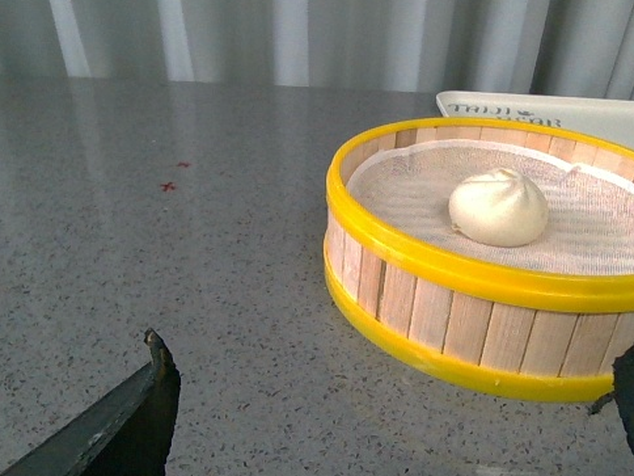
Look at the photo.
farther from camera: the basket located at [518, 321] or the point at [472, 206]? The point at [472, 206].
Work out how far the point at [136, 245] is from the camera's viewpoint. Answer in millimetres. About 351 mm.
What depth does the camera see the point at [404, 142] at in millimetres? About 371 mm.
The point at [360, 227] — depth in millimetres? About 250 mm.
